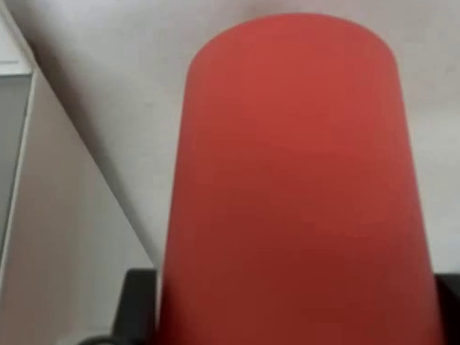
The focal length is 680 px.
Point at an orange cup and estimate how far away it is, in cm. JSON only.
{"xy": [297, 209], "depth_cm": 14.5}
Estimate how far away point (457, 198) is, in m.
0.338
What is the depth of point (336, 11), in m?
0.219
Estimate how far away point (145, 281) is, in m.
0.151
